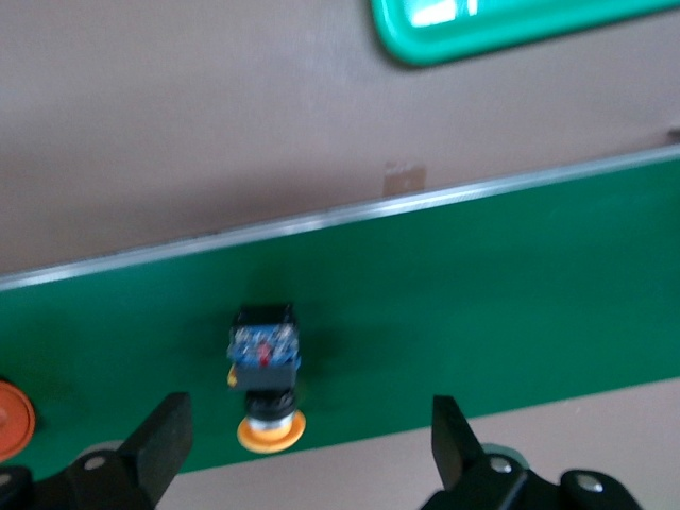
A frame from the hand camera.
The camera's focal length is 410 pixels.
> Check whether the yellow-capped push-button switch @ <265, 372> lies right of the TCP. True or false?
False.
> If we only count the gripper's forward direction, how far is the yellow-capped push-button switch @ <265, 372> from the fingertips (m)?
0.056 m.
